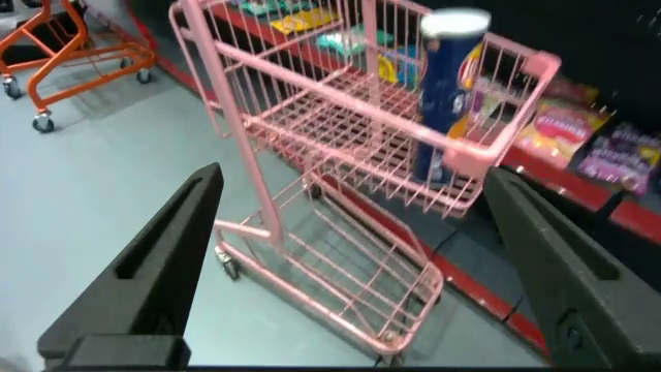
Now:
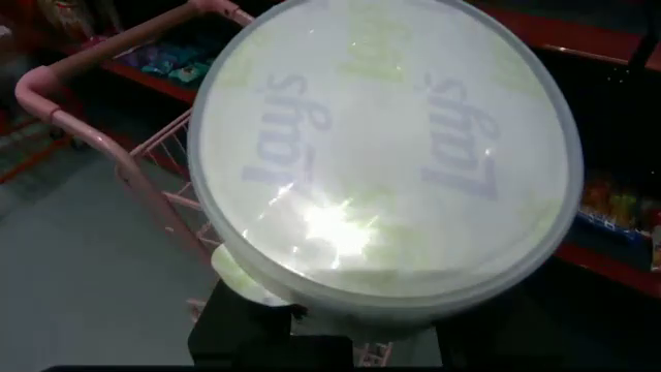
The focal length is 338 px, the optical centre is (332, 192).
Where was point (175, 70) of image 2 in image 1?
[248, 1]
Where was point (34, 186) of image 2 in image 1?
[97, 107]
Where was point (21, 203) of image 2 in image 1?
[82, 119]
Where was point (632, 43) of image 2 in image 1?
out of view
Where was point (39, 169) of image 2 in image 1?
[105, 94]
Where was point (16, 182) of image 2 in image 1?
[83, 101]
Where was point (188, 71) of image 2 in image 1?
[261, 4]
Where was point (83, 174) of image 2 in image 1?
[142, 103]
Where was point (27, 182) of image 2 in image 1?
[92, 102]
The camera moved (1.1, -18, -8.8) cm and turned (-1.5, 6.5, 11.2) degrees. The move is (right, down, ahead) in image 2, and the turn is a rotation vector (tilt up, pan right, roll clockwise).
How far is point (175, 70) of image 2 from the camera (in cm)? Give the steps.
Same point in image 1: (248, 1)
Lens distortion: small
With the camera's turn undone = (248, 1) rotated by (1.5, -6.5, -11.2) degrees = (165, 6)
Disparity in y = 6 - 70 = -64 px
Pixels from centre = 6 - 192 = -186 px
Depth = (focal length × move down - pixels from centre × move ahead) / disparity = (338 × (-18) - (-186) × (-8.8)) / (-64) = (-6084 - 1636.8) / (-64) = -7720.8 / (-64) = 120.6 cm
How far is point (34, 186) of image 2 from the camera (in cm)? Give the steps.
Same point in image 1: (97, 107)
Lens distortion: small
With the camera's turn undone = (97, 107) rotated by (1.5, -6.5, -11.2) degrees = (19, 145)
Disparity in y = 145 - 186 = -41 px
Pixels from centre = 145 - 192 = -47 px
Depth = (focal length × move down - pixels from centre × move ahead) / disparity = (338 × (-18) - (-47) × (-8.8)) / (-41) = (-6084 - 413.6) / (-41) = -6497.6 / (-41) = 158.5 cm
